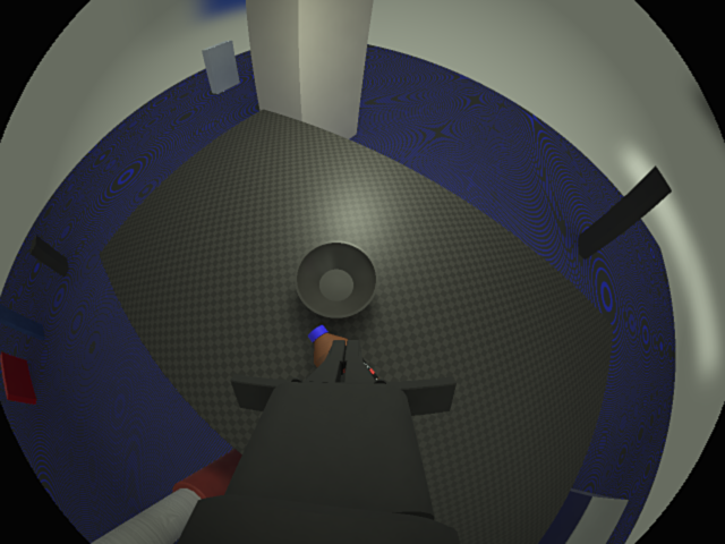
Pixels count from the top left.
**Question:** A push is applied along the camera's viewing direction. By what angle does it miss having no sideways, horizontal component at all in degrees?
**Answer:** 25

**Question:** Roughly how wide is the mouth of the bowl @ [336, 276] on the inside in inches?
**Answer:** 5

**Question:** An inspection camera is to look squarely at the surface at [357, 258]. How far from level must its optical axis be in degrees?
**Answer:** 42

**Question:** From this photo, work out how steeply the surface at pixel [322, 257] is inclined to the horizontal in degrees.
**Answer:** 45

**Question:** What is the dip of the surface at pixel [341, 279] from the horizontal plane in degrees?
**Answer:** 0

